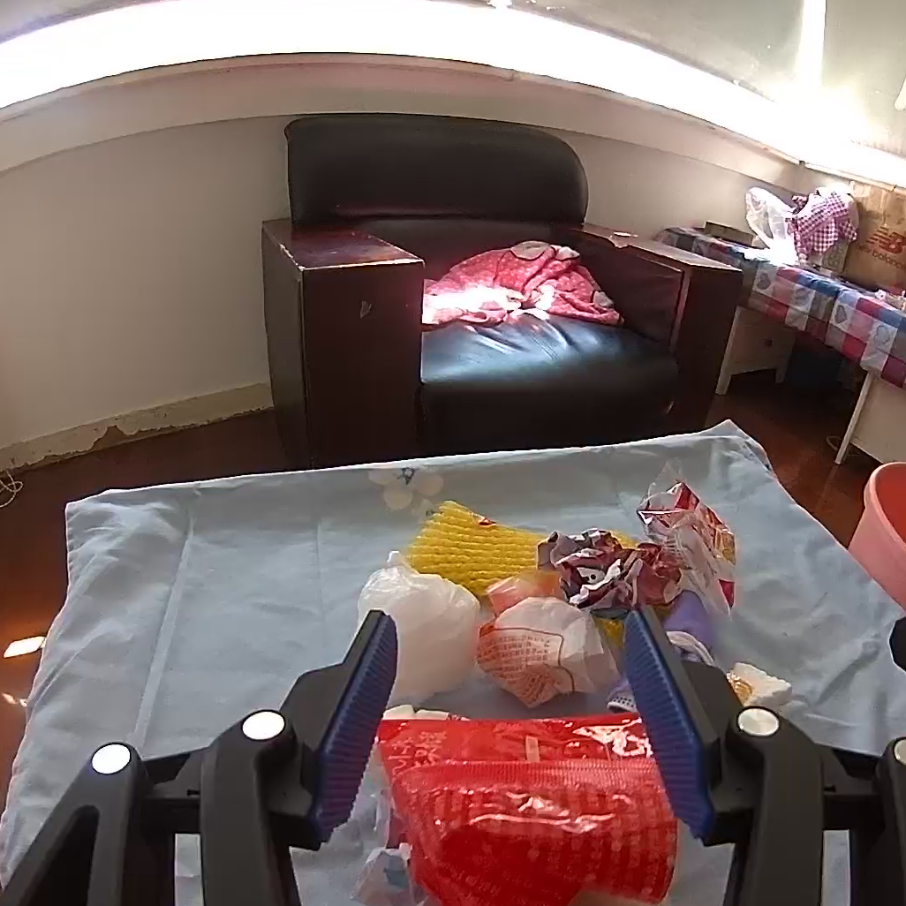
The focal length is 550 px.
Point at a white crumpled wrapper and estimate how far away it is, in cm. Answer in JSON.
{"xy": [541, 650], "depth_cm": 22.5}
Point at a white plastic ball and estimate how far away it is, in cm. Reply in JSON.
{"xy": [422, 628], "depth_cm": 21.8}
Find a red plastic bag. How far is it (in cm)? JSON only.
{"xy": [532, 822], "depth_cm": 10.7}
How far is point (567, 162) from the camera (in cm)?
132.6
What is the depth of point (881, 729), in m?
0.23
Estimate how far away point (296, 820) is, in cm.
6.1
